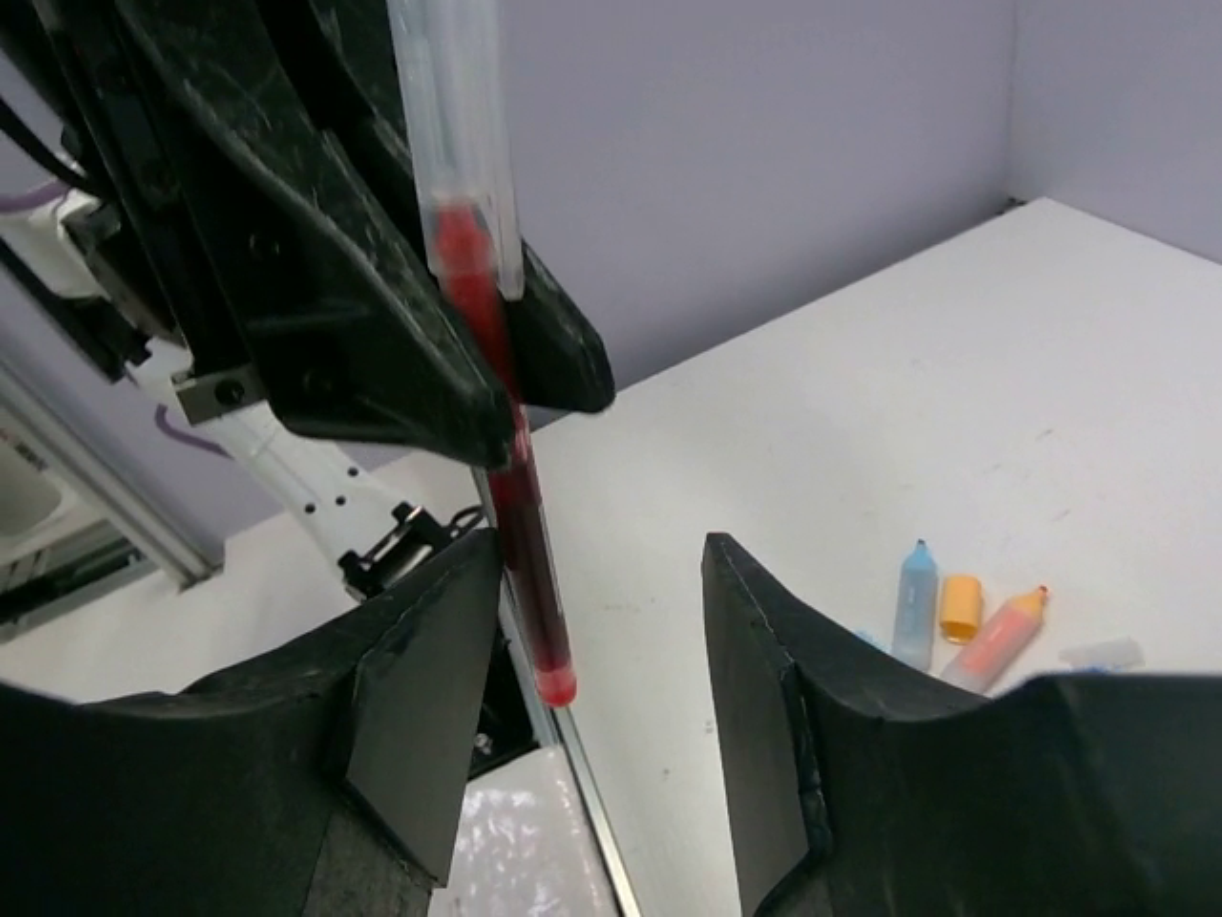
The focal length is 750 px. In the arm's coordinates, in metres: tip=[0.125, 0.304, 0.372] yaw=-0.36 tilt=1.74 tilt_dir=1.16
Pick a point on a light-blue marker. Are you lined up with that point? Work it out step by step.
Light-blue marker: at (919, 574)
Spot straight below the gripper: (598, 549)
Error right in the image: about 0.115 m
Error up in the image: about 0.246 m (as if seen from straight overhead; perspective puts the point's pixel below the landing spot)
Image right, in the arm's axes = (cos(yaw), sin(yaw)) = (cos(-0.36), sin(-0.36)) = (0.936, -0.352)
Image up, in the arm's axes = (-sin(yaw), cos(yaw)) = (0.352, 0.936)
Move = error right * image right + error up * image up = 0.115 * (0.936, -0.352) + 0.246 * (0.352, 0.936) = (0.194, 0.190) m
New position = tip + move = (0.125, 0.304) + (0.194, 0.190) = (0.319, 0.494) m
Distance to move = sqrt(0.194^2 + 0.190^2) = 0.272 m
Lined up (within 0.02 m)? 0.272 >= 0.02, so no
